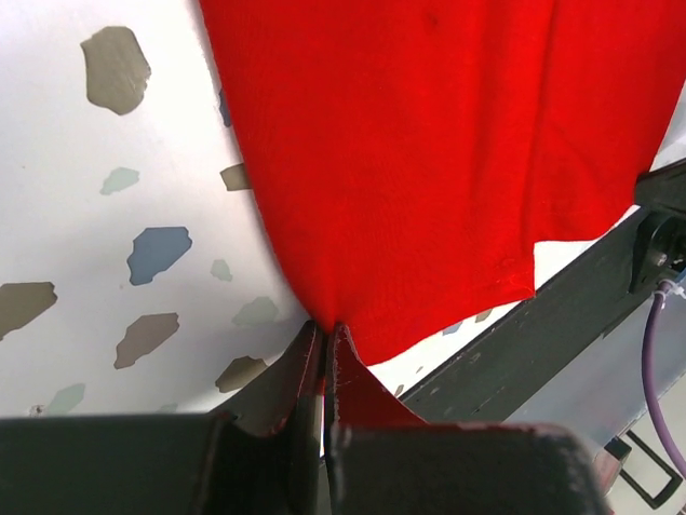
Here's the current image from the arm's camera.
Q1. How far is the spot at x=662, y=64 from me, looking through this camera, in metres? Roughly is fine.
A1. Estimated at 0.19 m.

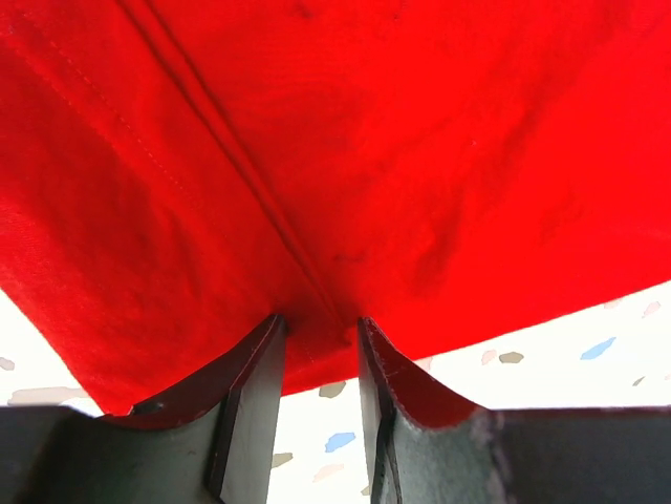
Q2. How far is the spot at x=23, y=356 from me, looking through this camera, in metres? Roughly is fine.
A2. Estimated at 0.14 m.

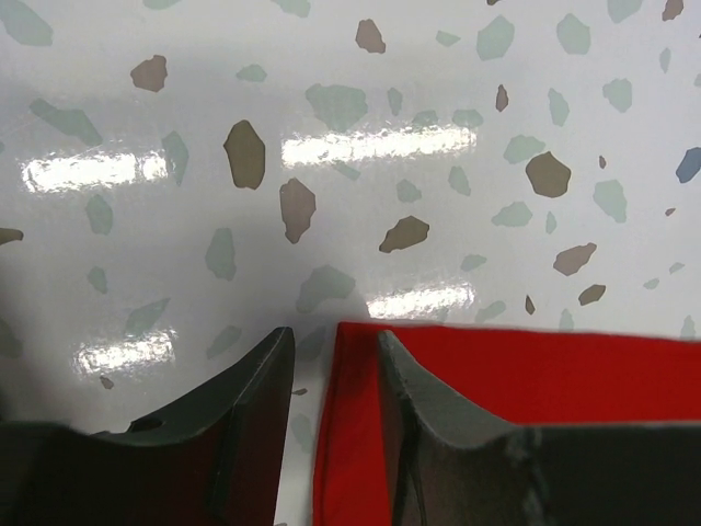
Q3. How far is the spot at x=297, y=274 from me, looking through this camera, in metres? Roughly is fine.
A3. Estimated at 0.15 m.

